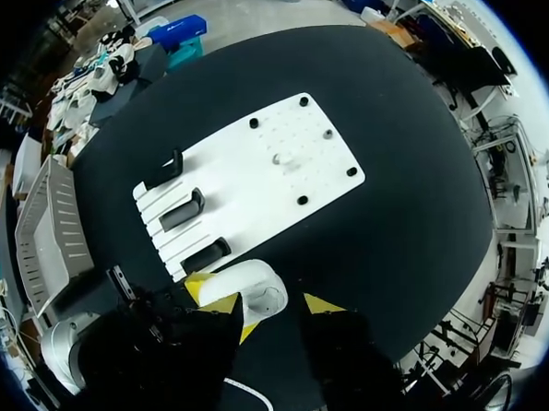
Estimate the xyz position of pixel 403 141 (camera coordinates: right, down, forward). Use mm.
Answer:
(221, -115, 269)

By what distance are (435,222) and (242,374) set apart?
424 millimetres

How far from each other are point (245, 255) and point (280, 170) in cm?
11.6

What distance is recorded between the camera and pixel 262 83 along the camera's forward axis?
264 millimetres

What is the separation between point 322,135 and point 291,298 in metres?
0.225

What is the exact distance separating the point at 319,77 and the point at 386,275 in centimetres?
33.5

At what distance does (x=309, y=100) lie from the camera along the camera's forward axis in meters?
0.256

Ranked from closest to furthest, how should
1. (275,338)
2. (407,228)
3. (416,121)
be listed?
(275,338) → (407,228) → (416,121)

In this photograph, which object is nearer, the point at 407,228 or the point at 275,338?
the point at 275,338

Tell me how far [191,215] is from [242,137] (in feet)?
0.390

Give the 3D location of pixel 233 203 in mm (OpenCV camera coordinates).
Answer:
(-50, -3, 236)

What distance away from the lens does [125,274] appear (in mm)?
226

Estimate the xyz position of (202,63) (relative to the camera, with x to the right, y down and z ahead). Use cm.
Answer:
(-12.7, -26.3, 26.6)

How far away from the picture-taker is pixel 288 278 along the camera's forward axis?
0.786ft

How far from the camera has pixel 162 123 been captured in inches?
9.89

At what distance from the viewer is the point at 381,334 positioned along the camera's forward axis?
0.239m

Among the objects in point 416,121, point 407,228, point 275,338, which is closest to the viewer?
point 275,338

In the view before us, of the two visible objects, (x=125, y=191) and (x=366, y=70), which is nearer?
(x=125, y=191)

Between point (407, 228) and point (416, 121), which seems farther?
point (416, 121)

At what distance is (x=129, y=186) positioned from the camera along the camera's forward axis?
0.240 m

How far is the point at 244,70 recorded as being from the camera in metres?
0.266

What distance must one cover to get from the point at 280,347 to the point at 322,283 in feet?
0.389

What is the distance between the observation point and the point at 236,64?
267mm
